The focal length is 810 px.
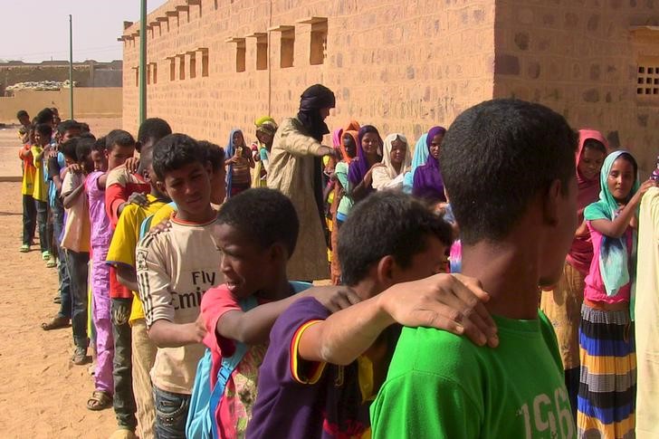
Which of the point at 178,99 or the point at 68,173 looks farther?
the point at 178,99

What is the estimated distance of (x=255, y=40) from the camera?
45.3 ft

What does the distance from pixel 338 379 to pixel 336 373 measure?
2cm

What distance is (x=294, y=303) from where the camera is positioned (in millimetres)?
1749

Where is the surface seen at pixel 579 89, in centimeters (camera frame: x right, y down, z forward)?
(210, -109, 677)

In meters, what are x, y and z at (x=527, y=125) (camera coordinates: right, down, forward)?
(0.31, -0.15, 1.25)

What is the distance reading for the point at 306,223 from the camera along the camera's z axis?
5.52 metres

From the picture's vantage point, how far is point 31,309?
8023 millimetres

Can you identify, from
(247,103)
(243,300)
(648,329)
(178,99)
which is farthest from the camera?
(178,99)

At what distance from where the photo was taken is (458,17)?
22.7 ft

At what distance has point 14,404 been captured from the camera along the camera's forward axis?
544 centimetres

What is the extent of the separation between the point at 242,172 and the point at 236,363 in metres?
6.98

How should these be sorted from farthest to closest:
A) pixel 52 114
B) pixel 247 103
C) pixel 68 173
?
pixel 247 103 → pixel 52 114 → pixel 68 173

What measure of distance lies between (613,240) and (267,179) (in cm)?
240

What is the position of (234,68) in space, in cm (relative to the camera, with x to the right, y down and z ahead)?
(-180, -288, 1537)

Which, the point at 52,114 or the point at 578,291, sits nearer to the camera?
the point at 578,291

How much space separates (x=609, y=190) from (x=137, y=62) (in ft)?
80.4

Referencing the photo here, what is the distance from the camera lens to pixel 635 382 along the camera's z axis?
4.31 metres

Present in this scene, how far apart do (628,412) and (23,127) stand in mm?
10818

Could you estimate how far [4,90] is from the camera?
184 feet

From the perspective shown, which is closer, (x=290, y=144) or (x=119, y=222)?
(x=119, y=222)

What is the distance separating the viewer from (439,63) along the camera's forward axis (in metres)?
7.33

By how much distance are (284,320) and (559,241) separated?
2.08 ft
